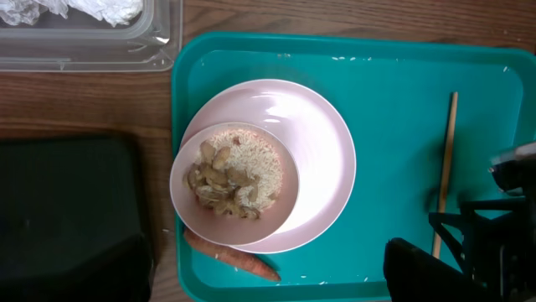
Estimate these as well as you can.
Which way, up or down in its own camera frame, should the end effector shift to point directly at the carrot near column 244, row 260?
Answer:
down
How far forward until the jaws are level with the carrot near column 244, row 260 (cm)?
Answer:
14.6 centimetres
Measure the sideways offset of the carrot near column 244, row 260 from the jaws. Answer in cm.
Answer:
2.6 centimetres left
